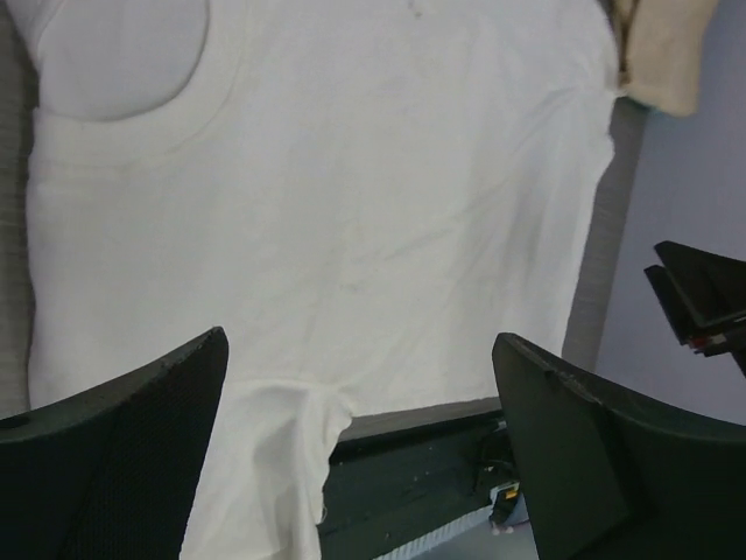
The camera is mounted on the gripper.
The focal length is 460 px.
Prompt: How much approach distance remains between the fingertips and the fabric at [358, 193]? A rough figure will do.
Response: About 19 cm.

Prompt: Verify: TCP axis passes within 5 cm of the fabric at [358, 193]. Reply YES or NO.
Response: NO.

